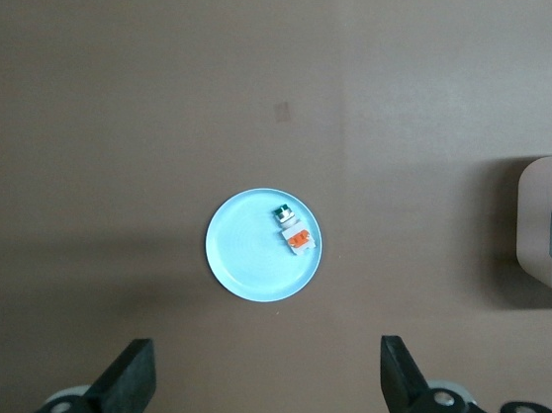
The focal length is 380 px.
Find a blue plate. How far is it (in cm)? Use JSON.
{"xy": [252, 260], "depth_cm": 62.5}
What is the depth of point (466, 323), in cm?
64.5
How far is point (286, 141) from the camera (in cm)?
61.2
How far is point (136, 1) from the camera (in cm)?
58.8
